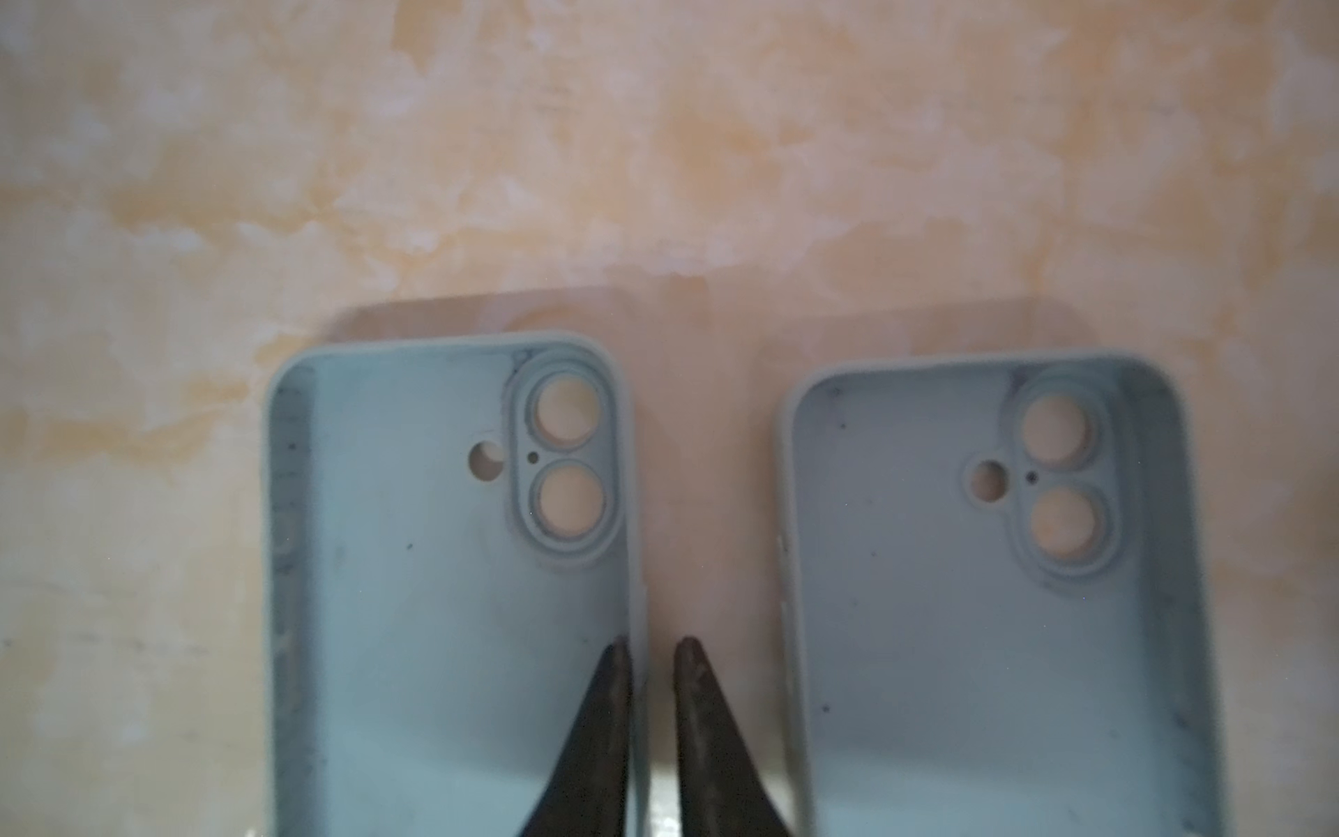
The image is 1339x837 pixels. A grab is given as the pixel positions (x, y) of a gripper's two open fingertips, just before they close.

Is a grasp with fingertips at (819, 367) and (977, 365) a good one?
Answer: No

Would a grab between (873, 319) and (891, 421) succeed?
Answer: Yes

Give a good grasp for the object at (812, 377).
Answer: [[870, 303], [889, 434]]

